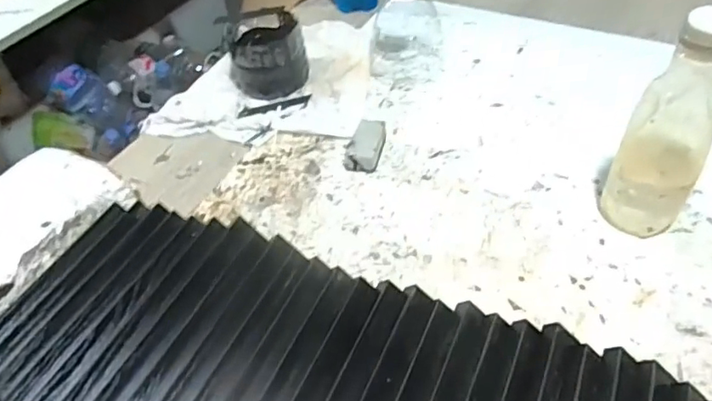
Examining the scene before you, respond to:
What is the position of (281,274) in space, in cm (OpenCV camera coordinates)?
(-6.5, 6.5, 48.3)

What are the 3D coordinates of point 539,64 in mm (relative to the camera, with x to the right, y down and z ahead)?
(262, -194, 788)

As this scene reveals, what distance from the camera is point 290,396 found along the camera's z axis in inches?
16.05

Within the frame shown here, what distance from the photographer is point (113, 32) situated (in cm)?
156.2

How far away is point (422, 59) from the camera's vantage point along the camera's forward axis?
808mm

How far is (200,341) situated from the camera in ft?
1.46

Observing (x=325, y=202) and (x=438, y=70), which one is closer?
(x=325, y=202)

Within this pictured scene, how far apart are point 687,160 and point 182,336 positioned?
0.47 meters

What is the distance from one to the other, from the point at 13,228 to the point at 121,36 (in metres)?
1.25

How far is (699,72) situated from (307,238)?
398 mm

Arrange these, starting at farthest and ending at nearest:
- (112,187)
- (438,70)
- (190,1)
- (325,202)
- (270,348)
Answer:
(190,1) > (438,70) > (325,202) > (112,187) > (270,348)

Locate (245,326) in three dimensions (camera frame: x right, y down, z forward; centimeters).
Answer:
(-9.0, 10.3, 45.2)

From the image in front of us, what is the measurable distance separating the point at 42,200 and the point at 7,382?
177 millimetres

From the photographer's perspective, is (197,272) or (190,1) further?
(190,1)

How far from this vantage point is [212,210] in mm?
648

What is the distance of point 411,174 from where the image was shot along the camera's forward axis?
0.66 meters

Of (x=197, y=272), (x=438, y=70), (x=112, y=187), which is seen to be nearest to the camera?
(x=197, y=272)

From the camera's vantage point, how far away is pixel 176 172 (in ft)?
2.32

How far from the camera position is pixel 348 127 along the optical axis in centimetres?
73.2

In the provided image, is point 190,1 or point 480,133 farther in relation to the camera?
point 190,1

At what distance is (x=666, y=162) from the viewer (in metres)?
0.50

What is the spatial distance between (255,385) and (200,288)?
0.10 meters

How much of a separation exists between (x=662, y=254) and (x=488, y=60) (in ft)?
1.23
